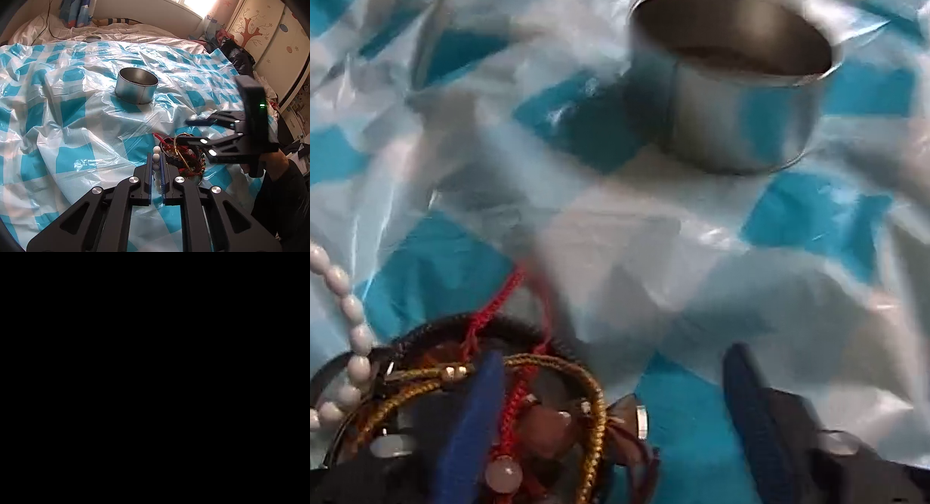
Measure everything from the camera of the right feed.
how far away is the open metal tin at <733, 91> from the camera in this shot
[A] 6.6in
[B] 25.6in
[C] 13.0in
A
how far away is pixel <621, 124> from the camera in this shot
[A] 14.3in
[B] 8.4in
B
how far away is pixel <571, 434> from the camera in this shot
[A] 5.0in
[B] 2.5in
A
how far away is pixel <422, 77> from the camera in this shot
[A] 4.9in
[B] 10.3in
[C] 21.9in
B
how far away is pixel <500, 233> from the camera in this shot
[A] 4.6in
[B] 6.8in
B
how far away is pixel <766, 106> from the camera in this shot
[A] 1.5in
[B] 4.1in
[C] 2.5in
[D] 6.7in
D
